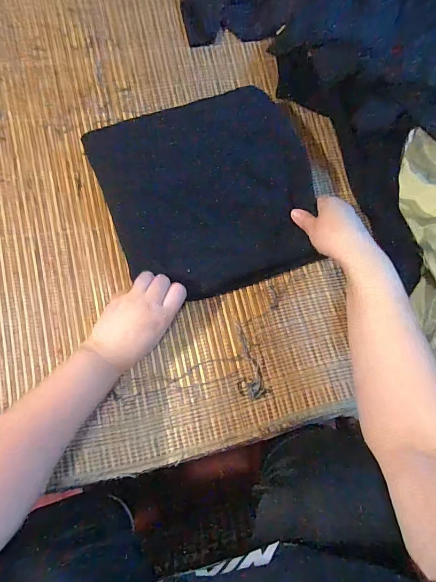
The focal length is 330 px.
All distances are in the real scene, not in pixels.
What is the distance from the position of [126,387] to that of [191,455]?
10.7 cm

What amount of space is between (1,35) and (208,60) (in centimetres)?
27.4

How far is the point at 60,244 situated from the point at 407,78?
1.663 feet

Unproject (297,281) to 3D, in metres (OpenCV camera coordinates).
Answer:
(0.104, -0.012, 0.437)

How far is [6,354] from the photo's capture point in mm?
384

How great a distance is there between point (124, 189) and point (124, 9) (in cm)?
26.7

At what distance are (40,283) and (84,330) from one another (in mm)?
80

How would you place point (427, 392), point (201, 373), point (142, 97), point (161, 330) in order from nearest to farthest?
point (427, 392), point (161, 330), point (201, 373), point (142, 97)

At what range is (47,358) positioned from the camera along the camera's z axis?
0.39 meters

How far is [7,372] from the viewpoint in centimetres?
37.9

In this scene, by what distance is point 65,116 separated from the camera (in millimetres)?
443

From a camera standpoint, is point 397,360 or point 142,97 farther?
point 142,97

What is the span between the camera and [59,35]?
452 mm

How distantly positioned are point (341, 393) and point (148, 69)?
49.8cm

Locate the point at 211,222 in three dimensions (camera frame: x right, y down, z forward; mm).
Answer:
(-8, -87, 425)

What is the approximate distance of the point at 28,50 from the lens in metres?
0.44

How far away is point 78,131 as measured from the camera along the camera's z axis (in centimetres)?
44.3

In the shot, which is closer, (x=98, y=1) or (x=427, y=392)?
(x=427, y=392)

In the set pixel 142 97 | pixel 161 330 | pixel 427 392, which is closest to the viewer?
pixel 427 392

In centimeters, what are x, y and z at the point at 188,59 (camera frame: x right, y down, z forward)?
(-4.2, -33.0, 47.6)

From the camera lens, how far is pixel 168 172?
16.83 inches

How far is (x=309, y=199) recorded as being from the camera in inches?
16.88
